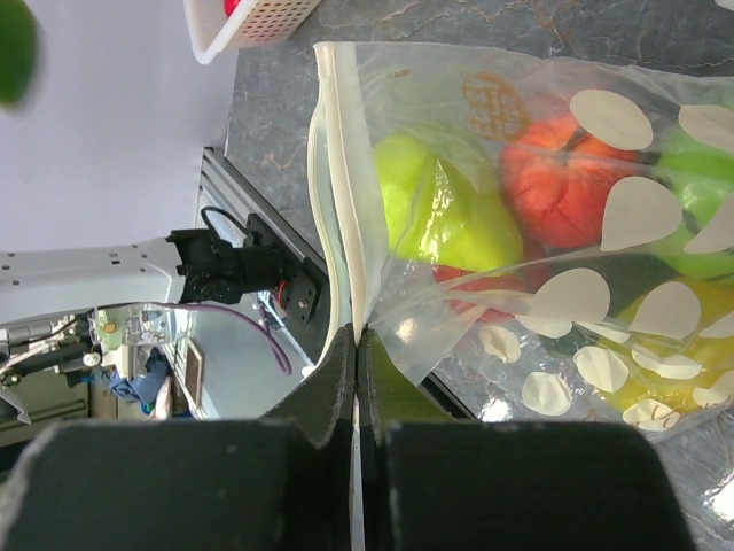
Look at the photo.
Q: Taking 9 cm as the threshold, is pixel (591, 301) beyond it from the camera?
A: Yes.
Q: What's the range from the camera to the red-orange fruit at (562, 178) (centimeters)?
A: 21.6 cm.
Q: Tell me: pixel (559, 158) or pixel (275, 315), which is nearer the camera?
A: Pixel (559, 158).
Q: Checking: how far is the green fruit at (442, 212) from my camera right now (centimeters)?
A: 22.1 cm.
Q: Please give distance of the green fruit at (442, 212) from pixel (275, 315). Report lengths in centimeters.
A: 47.9 cm.
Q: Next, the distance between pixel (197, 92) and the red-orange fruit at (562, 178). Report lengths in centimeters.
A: 68.9 cm.
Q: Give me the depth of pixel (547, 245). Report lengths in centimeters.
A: 22.3 cm.
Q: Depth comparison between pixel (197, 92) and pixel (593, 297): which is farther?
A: Pixel (197, 92).
